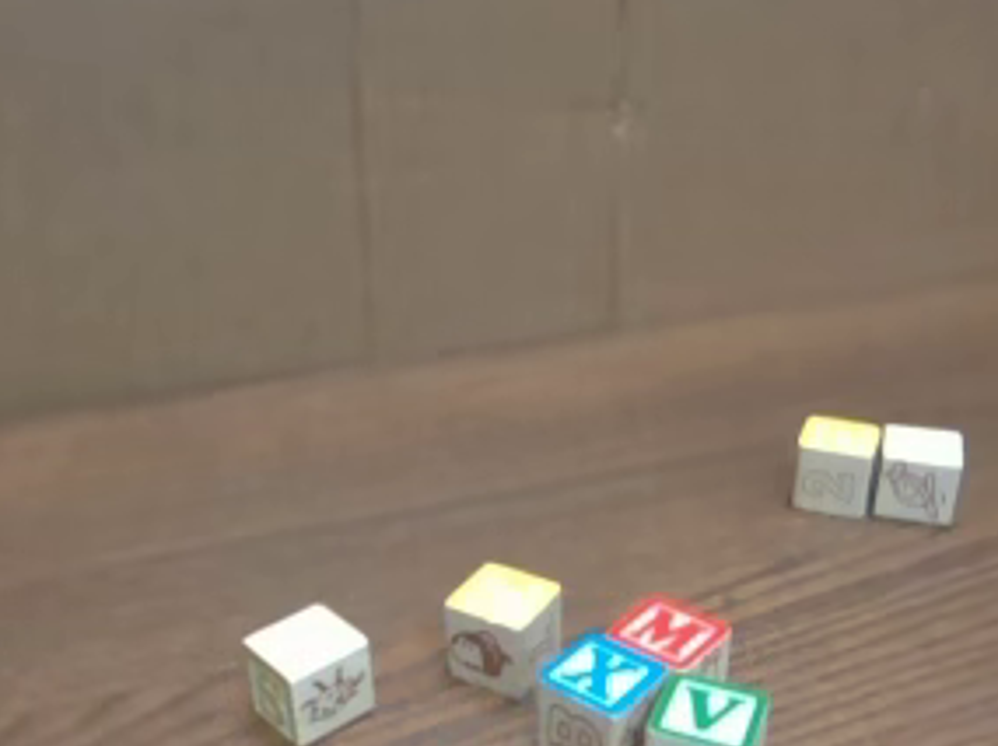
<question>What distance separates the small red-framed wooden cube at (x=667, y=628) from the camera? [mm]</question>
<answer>The depth is 364 millimeters.</answer>
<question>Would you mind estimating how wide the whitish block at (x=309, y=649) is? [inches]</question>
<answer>Just about 1.6 inches.</answer>
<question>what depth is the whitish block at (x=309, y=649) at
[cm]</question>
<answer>36.2 centimeters.</answer>
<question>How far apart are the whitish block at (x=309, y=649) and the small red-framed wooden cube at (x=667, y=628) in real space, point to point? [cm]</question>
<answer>~11.4 centimeters</answer>
